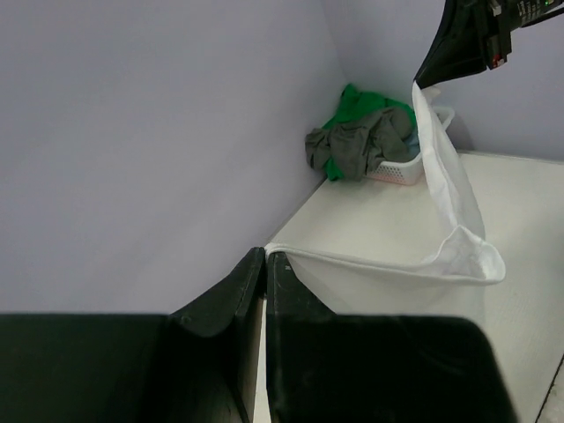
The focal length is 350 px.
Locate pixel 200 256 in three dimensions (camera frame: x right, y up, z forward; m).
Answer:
(-0.208, -0.104, 0.918)

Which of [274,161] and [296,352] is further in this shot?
[274,161]

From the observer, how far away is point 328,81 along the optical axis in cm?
107.4

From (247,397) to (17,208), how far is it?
0.739 m

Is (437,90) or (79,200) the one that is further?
(79,200)

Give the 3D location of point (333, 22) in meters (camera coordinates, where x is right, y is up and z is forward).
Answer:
(0.161, 0.569, 0.997)

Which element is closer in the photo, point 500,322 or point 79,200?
point 500,322

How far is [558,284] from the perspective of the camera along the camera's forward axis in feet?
2.005

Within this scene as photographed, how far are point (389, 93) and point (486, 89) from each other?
0.280 meters

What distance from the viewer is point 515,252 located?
68.5 cm

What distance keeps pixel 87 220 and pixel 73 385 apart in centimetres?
78.6

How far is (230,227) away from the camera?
96.1 cm

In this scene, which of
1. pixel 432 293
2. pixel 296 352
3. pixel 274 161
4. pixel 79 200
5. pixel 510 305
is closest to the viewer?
pixel 296 352

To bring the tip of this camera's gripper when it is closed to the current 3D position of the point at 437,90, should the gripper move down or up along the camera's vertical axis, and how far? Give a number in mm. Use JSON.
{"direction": "up", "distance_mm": 185}

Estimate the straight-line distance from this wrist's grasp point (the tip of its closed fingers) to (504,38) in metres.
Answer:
0.390

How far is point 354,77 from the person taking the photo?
109.4cm

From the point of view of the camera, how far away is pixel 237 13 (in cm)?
82.5

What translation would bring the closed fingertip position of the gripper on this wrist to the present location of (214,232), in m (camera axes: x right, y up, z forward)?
(-0.167, -0.024, 0.781)

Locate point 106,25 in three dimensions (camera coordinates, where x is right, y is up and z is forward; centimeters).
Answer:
(-33.3, 37.1, 65.7)

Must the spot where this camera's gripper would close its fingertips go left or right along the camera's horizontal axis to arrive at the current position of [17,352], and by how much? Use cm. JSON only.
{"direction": "left", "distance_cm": 1.9}

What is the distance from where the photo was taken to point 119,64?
2.258ft

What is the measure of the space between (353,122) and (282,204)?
33.1 centimetres

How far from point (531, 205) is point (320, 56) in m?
0.686

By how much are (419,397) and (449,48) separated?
457mm

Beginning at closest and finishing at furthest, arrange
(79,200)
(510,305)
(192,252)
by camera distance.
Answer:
(510,305), (79,200), (192,252)

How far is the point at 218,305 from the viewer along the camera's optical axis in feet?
0.277

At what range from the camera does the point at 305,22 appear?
96.1 centimetres
